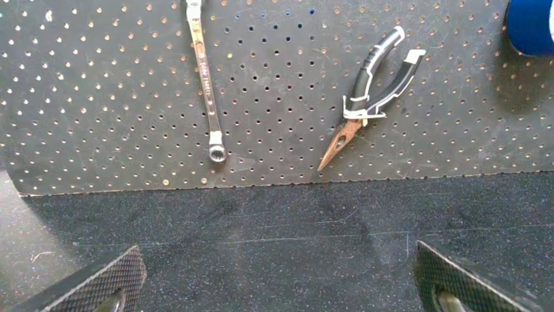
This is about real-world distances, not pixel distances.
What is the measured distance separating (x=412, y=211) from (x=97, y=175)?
403 mm

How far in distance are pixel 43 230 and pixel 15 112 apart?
0.478 ft

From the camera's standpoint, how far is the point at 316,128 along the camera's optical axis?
1.140 feet

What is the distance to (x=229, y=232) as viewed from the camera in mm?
311

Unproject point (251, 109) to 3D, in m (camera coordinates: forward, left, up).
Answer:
(0.336, 0.023, 0.056)

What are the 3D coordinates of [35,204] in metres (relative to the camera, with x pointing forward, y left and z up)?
(0.373, 0.316, -0.063)

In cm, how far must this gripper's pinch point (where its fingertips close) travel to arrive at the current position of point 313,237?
21.4

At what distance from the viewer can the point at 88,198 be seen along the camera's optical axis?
0.379 metres

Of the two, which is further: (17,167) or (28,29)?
(17,167)

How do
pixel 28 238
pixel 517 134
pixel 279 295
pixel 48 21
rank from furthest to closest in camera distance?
pixel 517 134 → pixel 28 238 → pixel 48 21 → pixel 279 295

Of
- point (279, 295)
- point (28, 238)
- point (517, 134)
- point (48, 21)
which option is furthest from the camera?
point (517, 134)

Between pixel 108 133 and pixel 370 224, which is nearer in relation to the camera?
pixel 370 224

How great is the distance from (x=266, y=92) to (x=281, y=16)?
8.2 centimetres

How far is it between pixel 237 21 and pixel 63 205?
324 millimetres

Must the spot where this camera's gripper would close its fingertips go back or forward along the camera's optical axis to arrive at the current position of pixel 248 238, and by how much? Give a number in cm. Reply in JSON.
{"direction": "forward", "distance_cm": 20.6}

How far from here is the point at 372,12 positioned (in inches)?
11.47

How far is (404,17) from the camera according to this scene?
0.963 feet

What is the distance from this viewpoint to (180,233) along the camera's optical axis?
0.314 m

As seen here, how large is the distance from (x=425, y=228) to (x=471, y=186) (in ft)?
0.380

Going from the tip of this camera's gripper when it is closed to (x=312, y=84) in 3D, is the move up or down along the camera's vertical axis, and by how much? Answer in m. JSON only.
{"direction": "up", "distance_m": 0.119}

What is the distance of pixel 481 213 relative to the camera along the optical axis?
1.041 ft

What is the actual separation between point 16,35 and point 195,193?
0.259 metres

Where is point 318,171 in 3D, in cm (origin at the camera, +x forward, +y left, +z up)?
(37.5, -6.4, -1.9)

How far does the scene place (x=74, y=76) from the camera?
1.039 ft

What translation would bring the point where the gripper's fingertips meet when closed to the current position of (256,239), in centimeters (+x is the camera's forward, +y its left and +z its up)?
(20.4, 1.6, -5.3)

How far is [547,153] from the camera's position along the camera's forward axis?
1.186ft

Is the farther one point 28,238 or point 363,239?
point 28,238
